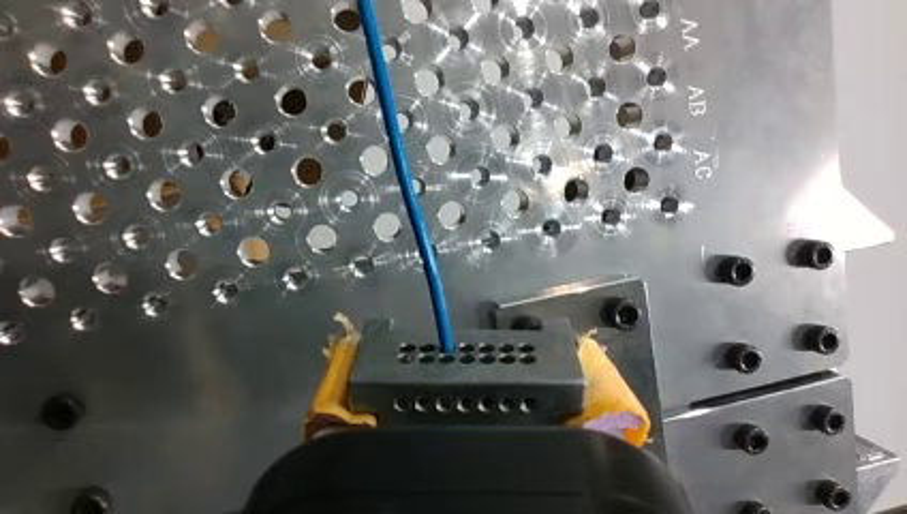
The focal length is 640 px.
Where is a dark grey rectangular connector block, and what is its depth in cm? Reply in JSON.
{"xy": [508, 380], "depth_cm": 10.9}
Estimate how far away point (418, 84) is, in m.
0.190
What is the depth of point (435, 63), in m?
0.189
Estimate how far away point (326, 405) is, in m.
0.110
